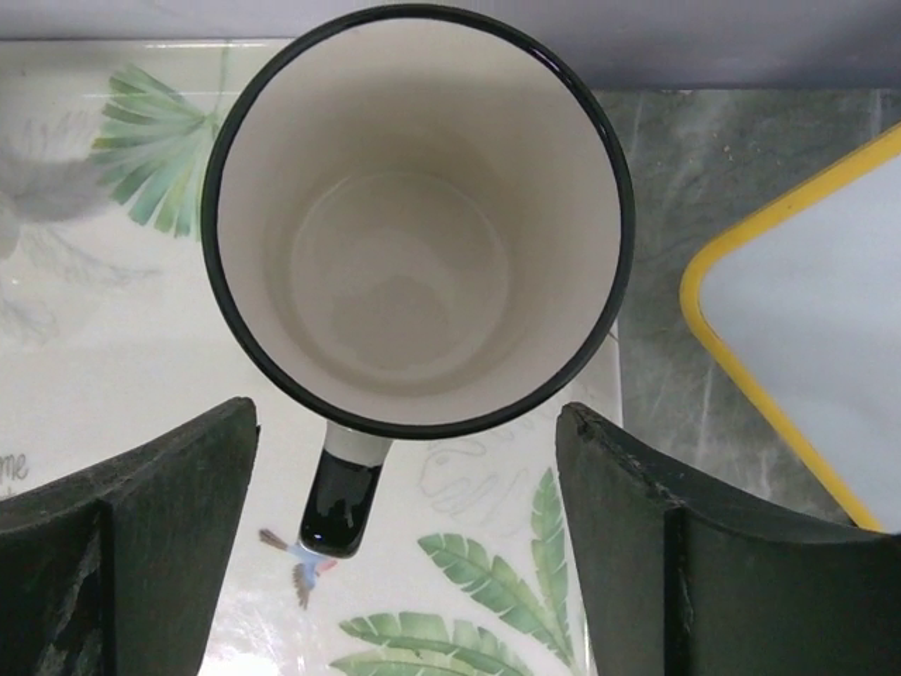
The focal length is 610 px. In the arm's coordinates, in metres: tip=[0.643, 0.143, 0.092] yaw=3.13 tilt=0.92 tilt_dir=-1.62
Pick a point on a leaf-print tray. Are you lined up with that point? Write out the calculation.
Leaf-print tray: at (33, 395)
Spot straight below the gripper: (404, 397)
Error right in the image ≈ -0.127 m
Error up in the image ≈ 0.002 m
Image right, in the arm's axes = (cos(yaw), sin(yaw)) = (cos(3.13), sin(3.13)) = (-1.000, 0.012)
Image up, in the arm's axes = (-sin(yaw), cos(yaw)) = (-0.012, -1.000)
Move = error right × image right + error up × image up = -0.127 × (-1.000, 0.012) + 0.002 × (-0.012, -1.000) = (0.127, -0.004) m
Goal = tip + move = (0.643, 0.143) + (0.127, -0.004) = (0.770, 0.139) m
Length of the move = √(0.127² + (-0.004)²) = 0.127 m
Lined up (within 0.02 m)? 0.127 ≥ 0.02, so no
